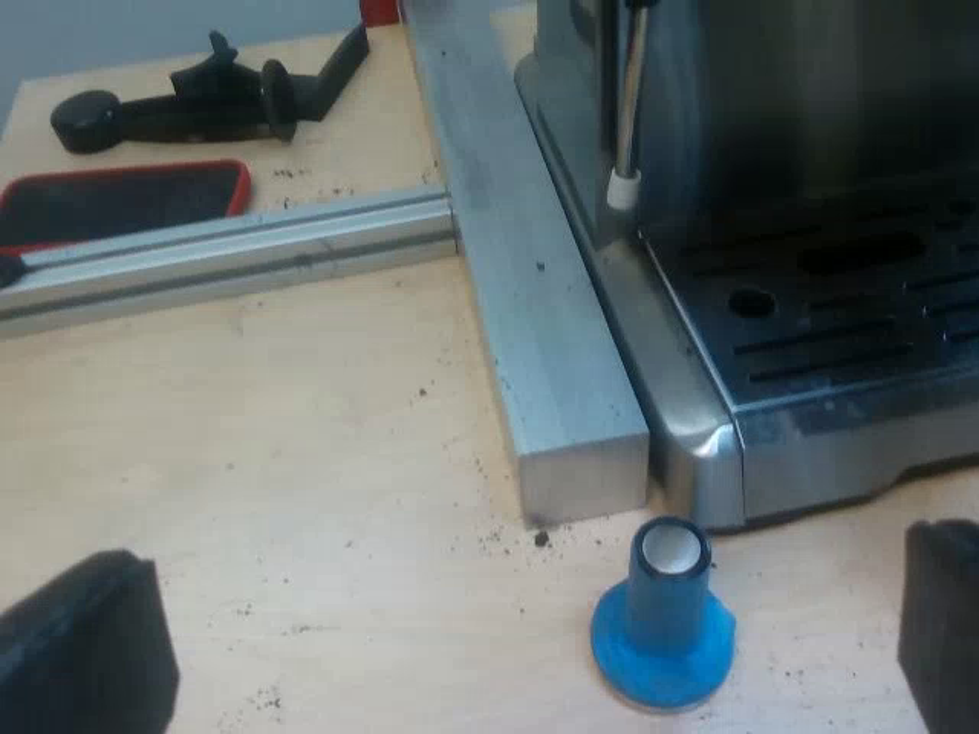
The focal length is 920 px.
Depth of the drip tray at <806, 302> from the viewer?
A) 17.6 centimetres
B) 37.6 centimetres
B)
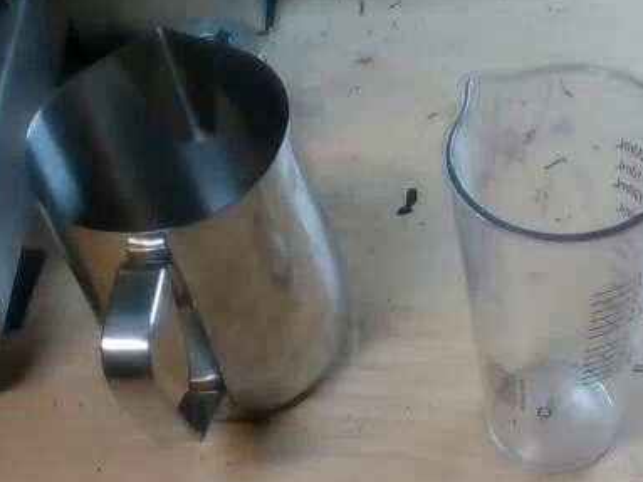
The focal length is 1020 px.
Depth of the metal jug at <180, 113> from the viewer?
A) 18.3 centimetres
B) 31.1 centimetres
B)
